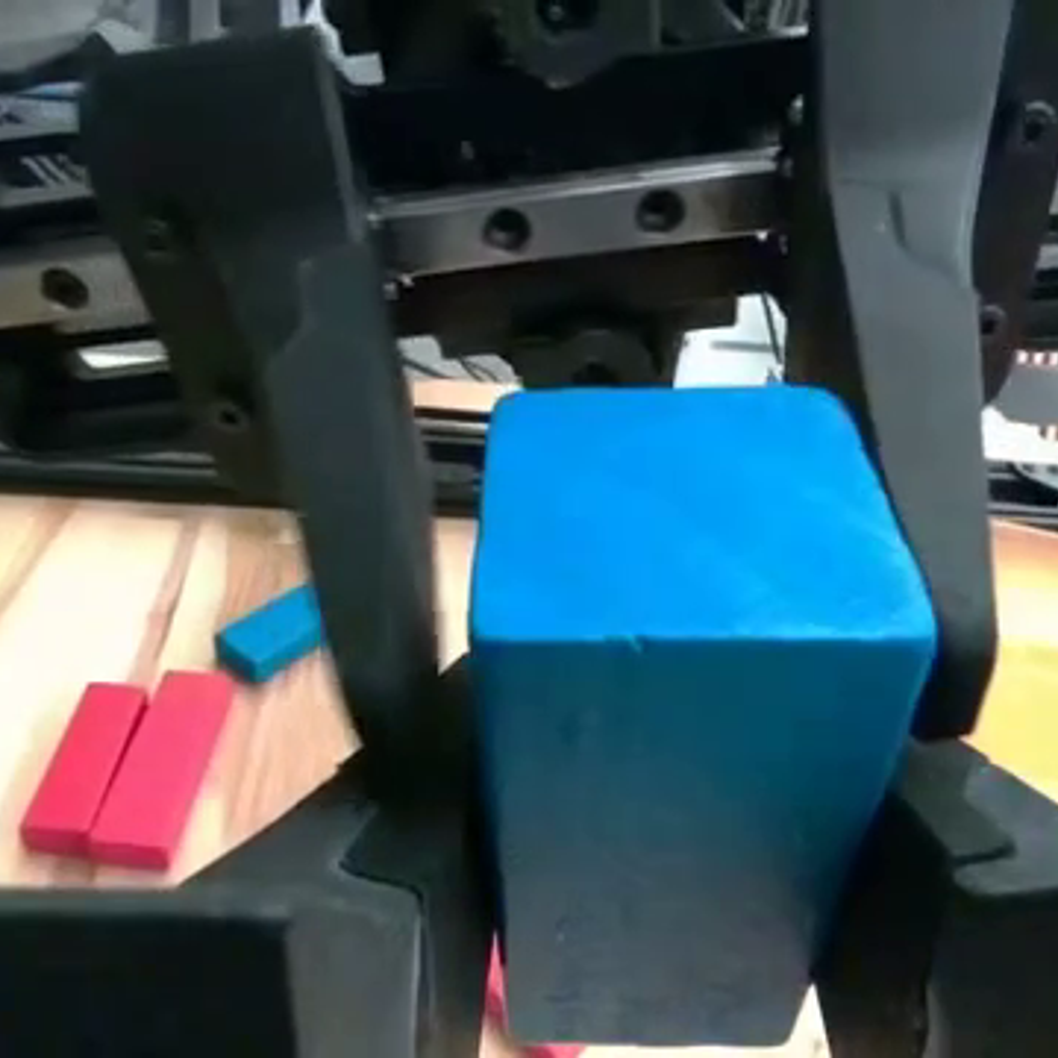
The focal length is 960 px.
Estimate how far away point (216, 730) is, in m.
0.40
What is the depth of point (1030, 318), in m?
0.14
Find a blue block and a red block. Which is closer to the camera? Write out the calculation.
Blue block: pixel (700, 615), depth ≈ 6.0 cm
Red block: pixel (186, 718), depth ≈ 39.3 cm
Comparison: 6.0 < 39.3
Closer to the camera: blue block
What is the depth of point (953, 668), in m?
0.07
